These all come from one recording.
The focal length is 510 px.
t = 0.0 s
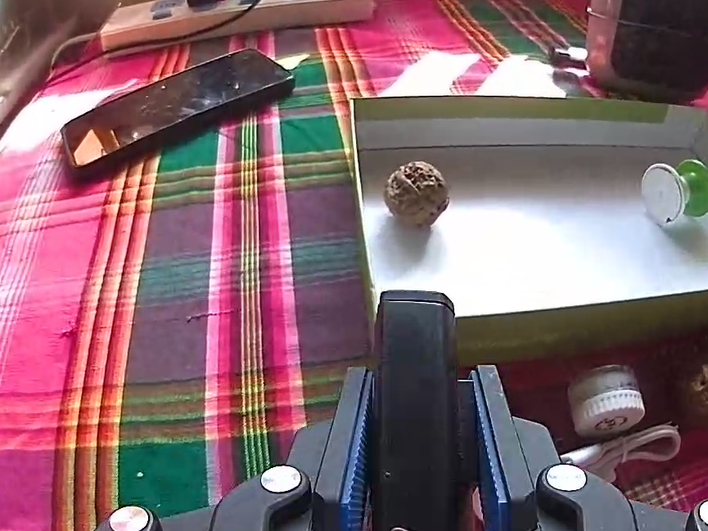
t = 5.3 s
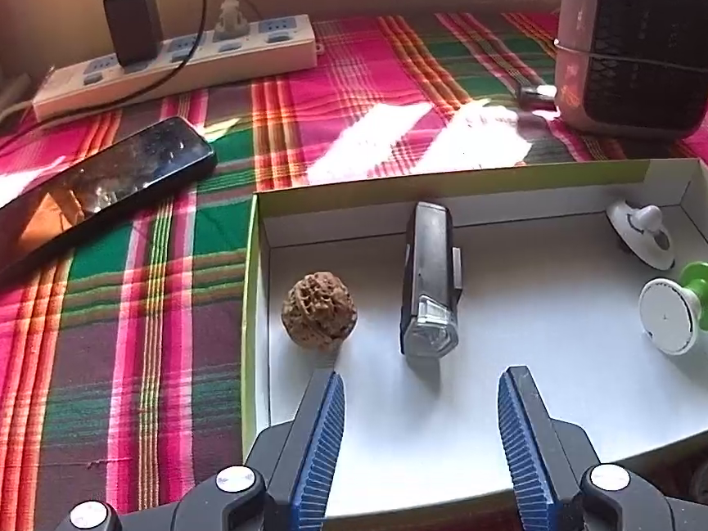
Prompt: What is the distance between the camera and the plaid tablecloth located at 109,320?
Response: 20.3 cm

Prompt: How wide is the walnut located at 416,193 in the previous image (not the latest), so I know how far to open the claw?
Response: 2.9 cm

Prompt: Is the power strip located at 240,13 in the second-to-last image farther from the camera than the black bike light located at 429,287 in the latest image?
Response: yes

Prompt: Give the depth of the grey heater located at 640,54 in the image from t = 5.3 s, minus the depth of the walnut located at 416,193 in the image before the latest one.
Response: 5.0 cm

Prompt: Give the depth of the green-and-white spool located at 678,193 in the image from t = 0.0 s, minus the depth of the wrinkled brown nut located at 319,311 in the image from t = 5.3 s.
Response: 5.4 cm

